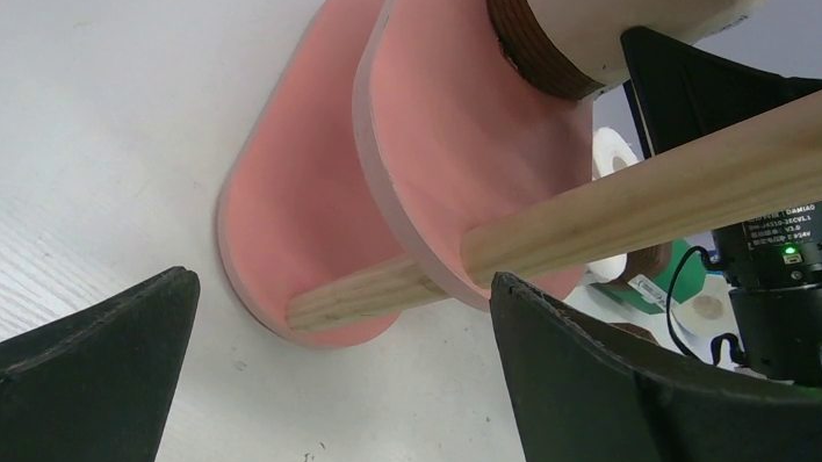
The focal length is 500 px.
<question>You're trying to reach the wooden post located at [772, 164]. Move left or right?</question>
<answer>The answer is right.</answer>
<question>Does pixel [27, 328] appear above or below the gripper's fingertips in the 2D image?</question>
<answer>Pixel [27, 328] appears below the gripper's fingertips in the 2D image.</answer>
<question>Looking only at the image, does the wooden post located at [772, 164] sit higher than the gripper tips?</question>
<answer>Yes.</answer>
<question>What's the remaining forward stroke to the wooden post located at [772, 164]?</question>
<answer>Looks like 0.9 in.</answer>
